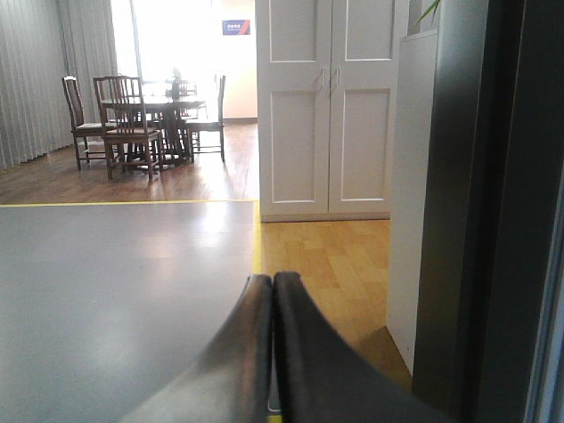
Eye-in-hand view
Prompt: please estimate depth for the grey floor at [112, 293]
Answer in feet.
Response: around 6.5 ft

Prompt: Find the depth of the point at [110, 280]. Answer in feet.
Response: around 6.9 ft

Prompt: Report the point-to-point distance between the point at [313, 278] and the grey floor at [112, 293]. Answer in feet.
Response: around 3.0 ft

Prompt: How much further from the lens than the point at [422, 340] is the point at [145, 293], in feet?
Response: around 2.3 ft

Prompt: What's the depth to the point at [560, 199], in feet?
Response: around 1.0 ft

Prompt: Which lies at the greater depth: the point at [313, 278] or the point at [357, 365]?
Response: the point at [313, 278]

Prompt: Is the point at [305, 367] less than 0.1 ft away from where the picture was taken? Return a boolean.
Response: false

